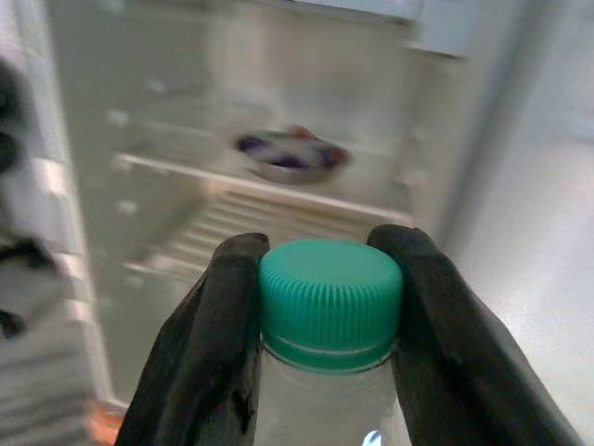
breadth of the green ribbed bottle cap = 2.7 cm.
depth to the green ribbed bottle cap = 6.8 cm.
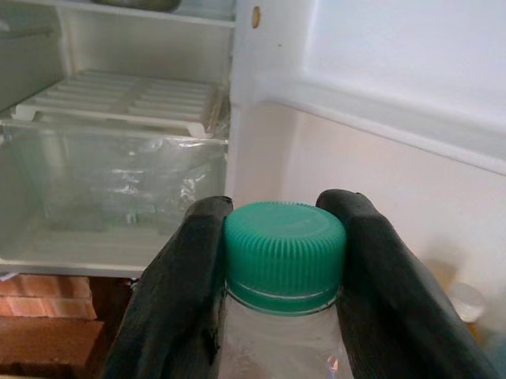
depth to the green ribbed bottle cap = 6.7 cm.
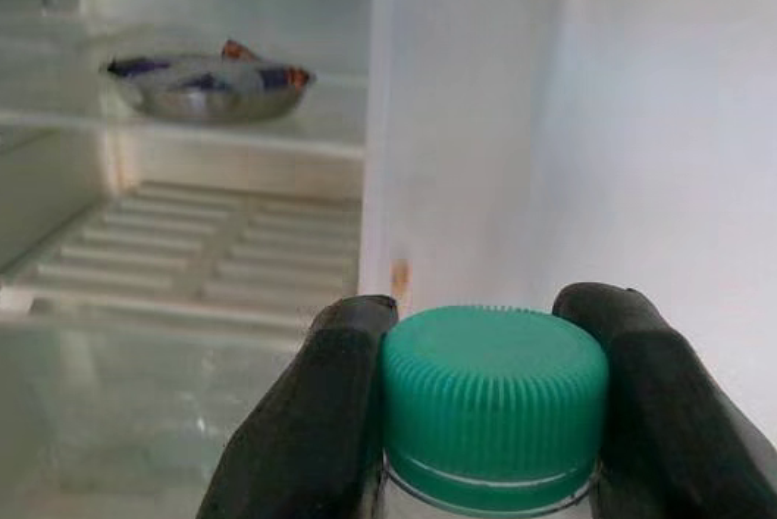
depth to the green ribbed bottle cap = 6.7 cm.
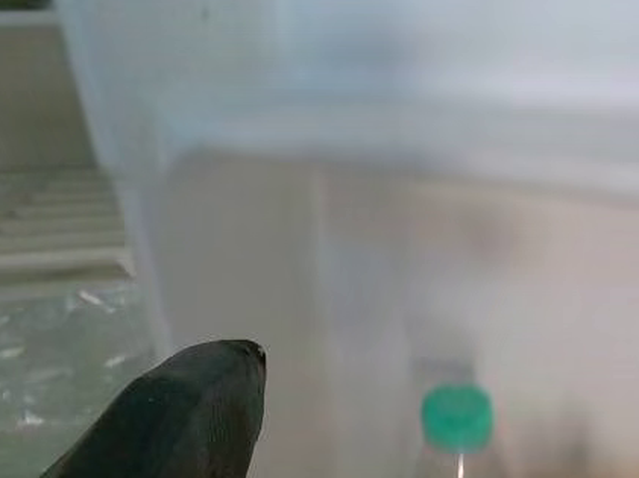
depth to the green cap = 23.9 cm.
